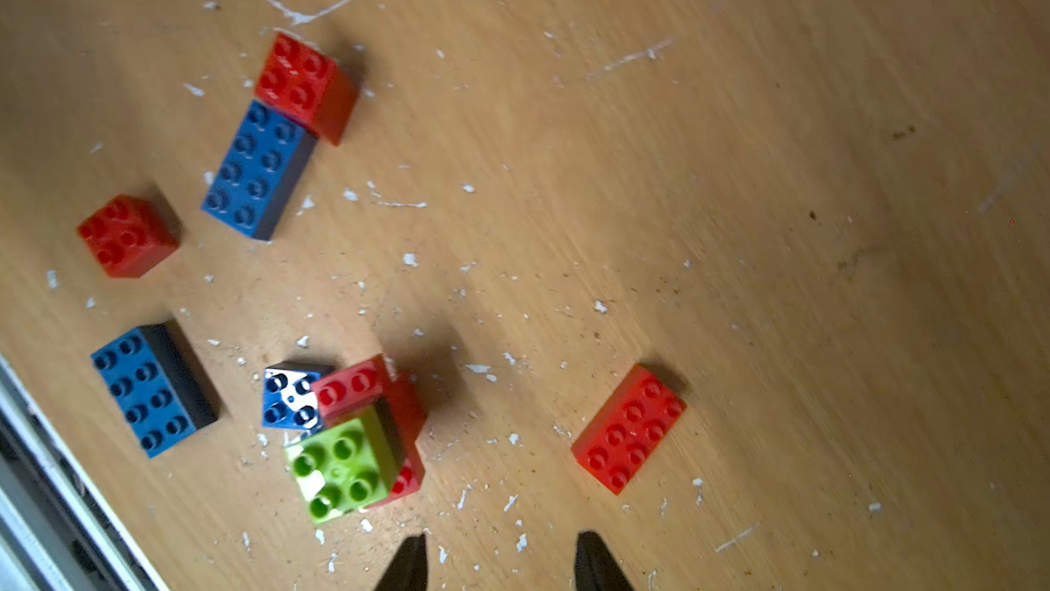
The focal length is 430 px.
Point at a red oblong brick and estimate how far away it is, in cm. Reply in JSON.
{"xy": [629, 429], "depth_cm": 24.1}
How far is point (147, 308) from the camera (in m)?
0.253
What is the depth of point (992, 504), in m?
0.264
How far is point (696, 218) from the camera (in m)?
0.253
